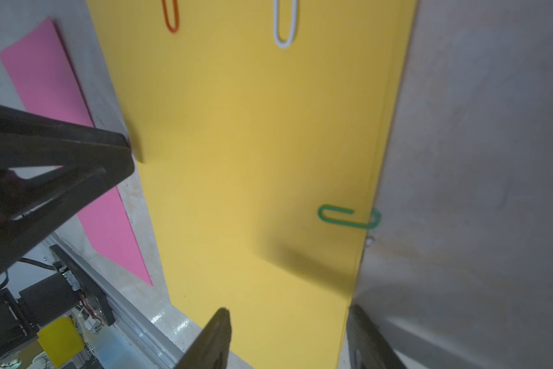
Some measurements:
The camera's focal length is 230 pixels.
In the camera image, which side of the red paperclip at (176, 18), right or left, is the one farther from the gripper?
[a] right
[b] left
[b] left
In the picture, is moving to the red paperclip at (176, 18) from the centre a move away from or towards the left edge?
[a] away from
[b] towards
[b] towards
